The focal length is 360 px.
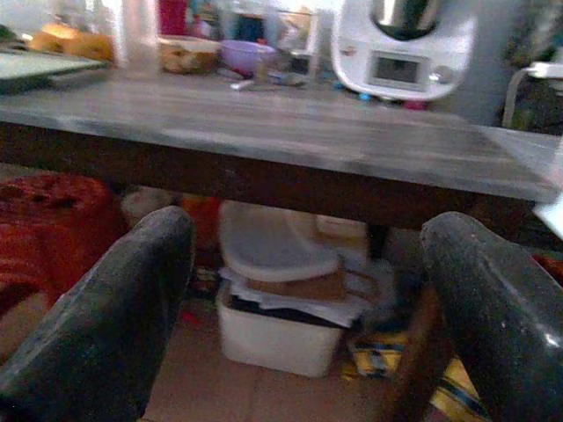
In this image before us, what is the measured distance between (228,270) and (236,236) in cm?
10.7

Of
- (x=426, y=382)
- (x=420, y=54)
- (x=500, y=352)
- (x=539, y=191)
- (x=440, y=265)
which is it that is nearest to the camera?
(x=500, y=352)

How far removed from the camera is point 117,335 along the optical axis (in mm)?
59

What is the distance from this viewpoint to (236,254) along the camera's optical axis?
0.878 meters

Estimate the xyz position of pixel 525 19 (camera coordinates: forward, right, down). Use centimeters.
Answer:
(80.0, 55.7, -42.0)

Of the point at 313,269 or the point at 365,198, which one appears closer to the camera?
the point at 365,198

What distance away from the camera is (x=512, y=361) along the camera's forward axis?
0.063m

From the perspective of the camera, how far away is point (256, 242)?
932mm

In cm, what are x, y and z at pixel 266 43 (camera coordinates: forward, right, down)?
(95.9, -3.8, -43.8)

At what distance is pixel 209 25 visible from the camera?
0.936 metres

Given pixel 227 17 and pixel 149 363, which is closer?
pixel 149 363

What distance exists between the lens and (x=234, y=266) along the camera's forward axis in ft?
2.806

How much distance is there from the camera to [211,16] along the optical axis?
3.055 feet

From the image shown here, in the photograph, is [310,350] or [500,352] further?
[310,350]

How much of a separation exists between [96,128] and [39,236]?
33.1 centimetres

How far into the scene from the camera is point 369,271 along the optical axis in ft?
3.045

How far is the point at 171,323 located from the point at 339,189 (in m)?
0.354

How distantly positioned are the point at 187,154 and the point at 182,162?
16mm

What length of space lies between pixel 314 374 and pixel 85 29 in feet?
3.559

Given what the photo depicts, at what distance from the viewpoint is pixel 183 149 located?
0.421m

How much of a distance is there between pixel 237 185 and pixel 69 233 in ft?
1.315

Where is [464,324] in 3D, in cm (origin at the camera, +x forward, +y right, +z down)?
(7.7, 4.0, 2.6)

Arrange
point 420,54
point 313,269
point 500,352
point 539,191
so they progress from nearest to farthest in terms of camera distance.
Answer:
point 500,352
point 539,191
point 420,54
point 313,269
